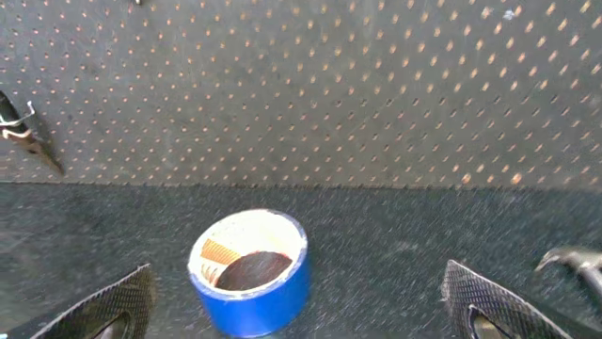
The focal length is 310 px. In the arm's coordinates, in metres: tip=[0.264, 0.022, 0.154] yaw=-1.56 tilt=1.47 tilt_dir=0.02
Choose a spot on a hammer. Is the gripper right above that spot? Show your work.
Hammer: at (575, 262)
Spot straight below the gripper: below the picture
Gap right in the picture ≈ 0.215 m
Gap up in the picture ≈ 0.109 m
Picture right, in the arm's axes = (cos(yaw), sin(yaw)) = (cos(-1.56), sin(-1.56)) = (0.011, -1.000)
Picture up, in the arm's axes = (-sin(yaw), cos(yaw)) = (1.000, 0.011)
Move = gap right * picture right + gap up * picture up = 0.215 * (0.011, -1.000) + 0.109 * (1.000, 0.011) = (0.111, -0.214) m
Target = tip + move = (0.264, 0.022) + (0.111, -0.214) = (0.375, -0.192) m
Distance to move = sqrt(0.111^2 + (-0.214)^2) = 0.241 m
Lined up (within 0.02 m)? 0.241 >= 0.02, so no
